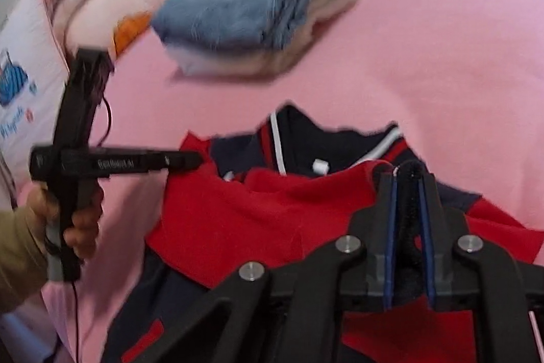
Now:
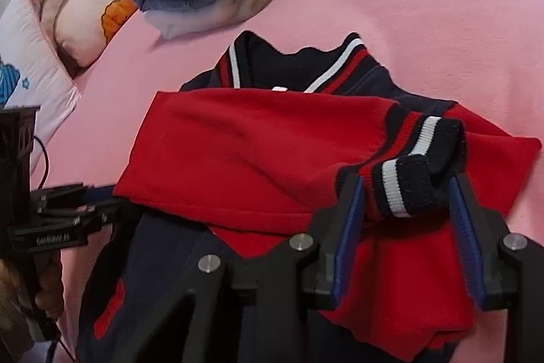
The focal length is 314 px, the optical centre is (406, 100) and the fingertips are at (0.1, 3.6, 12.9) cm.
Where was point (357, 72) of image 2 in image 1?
[397, 159]
